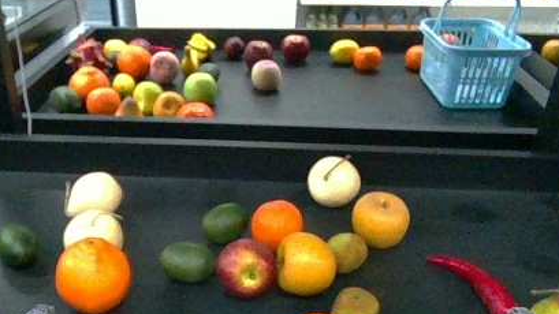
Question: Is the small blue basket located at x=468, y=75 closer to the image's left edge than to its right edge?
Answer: No

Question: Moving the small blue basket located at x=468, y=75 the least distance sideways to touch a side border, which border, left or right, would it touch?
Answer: Right

